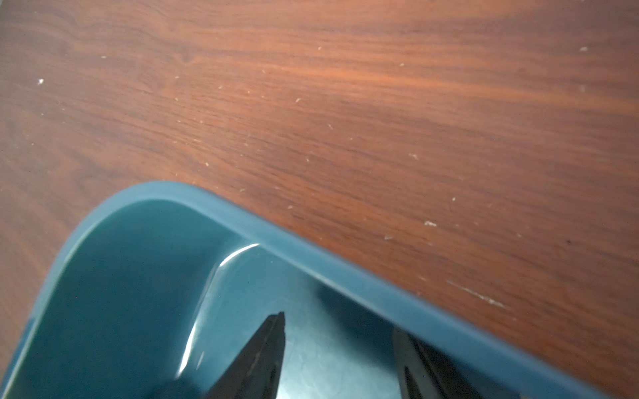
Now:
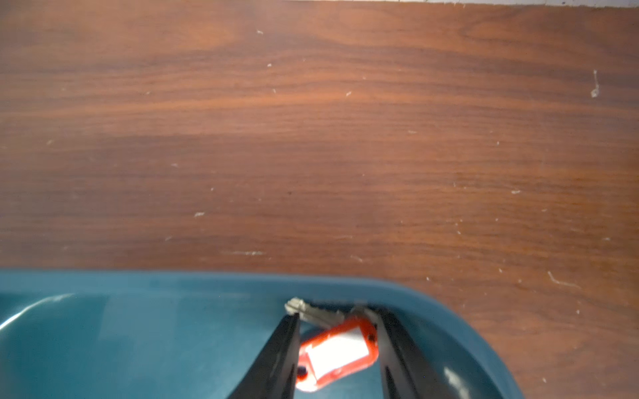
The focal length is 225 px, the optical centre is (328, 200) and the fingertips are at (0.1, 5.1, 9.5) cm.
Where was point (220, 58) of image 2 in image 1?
[505, 31]
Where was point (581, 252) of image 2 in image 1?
out of view
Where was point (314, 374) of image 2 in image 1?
out of view
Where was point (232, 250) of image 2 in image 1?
[462, 285]
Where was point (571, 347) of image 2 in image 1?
out of view
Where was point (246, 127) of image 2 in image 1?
[523, 132]
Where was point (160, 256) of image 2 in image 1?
[374, 254]
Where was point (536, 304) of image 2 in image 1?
out of view
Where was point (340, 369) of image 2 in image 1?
out of view
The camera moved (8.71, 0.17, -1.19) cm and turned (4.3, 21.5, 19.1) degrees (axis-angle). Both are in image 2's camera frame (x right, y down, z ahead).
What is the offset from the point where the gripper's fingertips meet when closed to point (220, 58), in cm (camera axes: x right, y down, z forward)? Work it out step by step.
In image 1: (505, 31)
Lens distortion: small
Corrected for the turn = (505, 31) rotated by (-4.3, -21.5, -19.1) degrees = (345, 51)
Disparity in x = 345 − 220 = 125 px
Pixels from centre = 345 − 328 = 17 px
Depth = (focal length × move right − pixels from centre × move ahead) / disparity = (225 × 8.71 − 17 × (-1.19)) / 125 = (1959.75 − (-20.23)) / 125 = 1979.98 / 125 = 15.8 cm
Right of the camera ≈ -7.6 cm
Down from the camera ≈ -9.4 cm
Offset = (right, down, depth) − fingertips = (-7.6, -9.4, 15.8) − (0.1, 5.1, 9.5) = (-7.7, -14.5, 6.3) cm
If I closed now, would that point be between the fingertips? no
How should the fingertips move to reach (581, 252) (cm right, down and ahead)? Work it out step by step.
In image 1: out of view, so can't triangulate
Depth by eye ≈ 13.4 cm
Right of the camera ≈ 15.2 cm
Down from the camera ≈ 2.9 cm
Offset = (right, down, depth) − fingertips = (15.2, 2.9, 13.4) − (0.1, 5.1, 9.5) = (15.1, -2.2, 3.9) cm
If I closed now, would that point be between the fingertips? no
